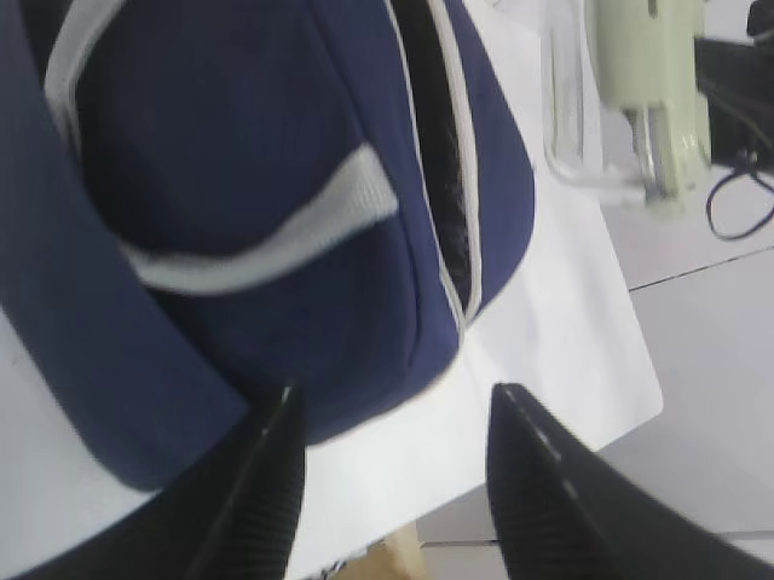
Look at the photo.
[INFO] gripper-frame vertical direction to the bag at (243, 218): up
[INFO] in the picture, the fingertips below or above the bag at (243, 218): below
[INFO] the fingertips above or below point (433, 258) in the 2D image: below
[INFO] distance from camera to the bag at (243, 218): 181 mm
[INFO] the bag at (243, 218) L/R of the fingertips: left
